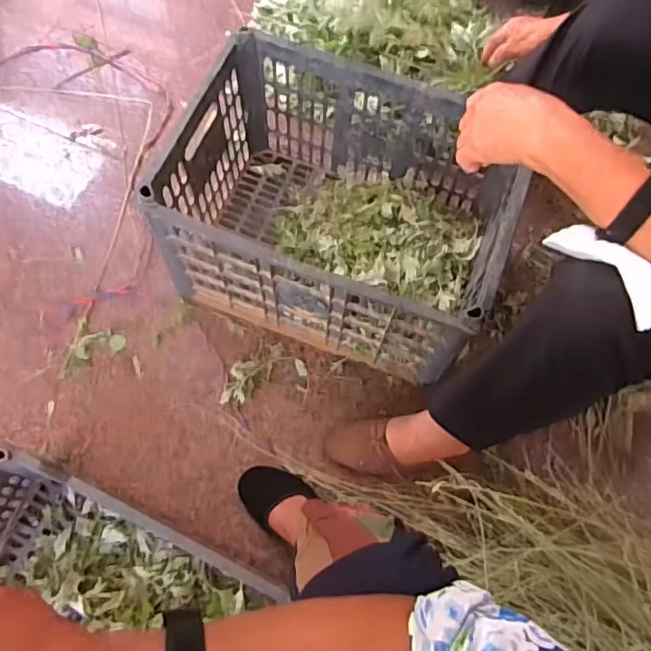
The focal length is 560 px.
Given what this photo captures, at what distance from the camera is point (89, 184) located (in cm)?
110.4

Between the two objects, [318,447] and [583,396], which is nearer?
[583,396]

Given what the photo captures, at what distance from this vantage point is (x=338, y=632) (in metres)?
0.314

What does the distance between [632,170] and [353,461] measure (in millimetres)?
567

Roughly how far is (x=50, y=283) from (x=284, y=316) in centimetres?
44.2

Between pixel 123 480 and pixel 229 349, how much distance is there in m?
0.269

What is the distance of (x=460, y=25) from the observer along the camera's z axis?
1.145 metres

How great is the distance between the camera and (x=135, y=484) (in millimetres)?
897

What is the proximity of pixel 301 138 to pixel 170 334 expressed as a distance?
1.434 feet

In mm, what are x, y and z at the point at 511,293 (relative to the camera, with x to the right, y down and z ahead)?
(344, -60, 1050)

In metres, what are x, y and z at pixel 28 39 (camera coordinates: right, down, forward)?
(-0.673, -0.648, 1.267)

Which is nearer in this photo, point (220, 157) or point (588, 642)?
point (588, 642)

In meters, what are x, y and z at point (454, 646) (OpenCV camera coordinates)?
(0.069, 0.172, 0.304)

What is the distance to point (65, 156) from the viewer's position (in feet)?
3.727

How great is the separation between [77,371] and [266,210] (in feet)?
1.452

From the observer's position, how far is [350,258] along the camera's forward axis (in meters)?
0.891

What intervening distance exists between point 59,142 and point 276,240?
51.6 cm

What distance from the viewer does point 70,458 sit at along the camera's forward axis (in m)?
0.902

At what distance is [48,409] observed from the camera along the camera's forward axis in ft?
3.063

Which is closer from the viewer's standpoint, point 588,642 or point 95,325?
point 588,642

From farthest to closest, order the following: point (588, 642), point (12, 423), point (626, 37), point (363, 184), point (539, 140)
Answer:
1. point (363, 184)
2. point (12, 423)
3. point (588, 642)
4. point (626, 37)
5. point (539, 140)

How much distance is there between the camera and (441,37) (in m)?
1.094

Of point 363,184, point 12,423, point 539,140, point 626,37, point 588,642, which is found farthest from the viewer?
point 363,184
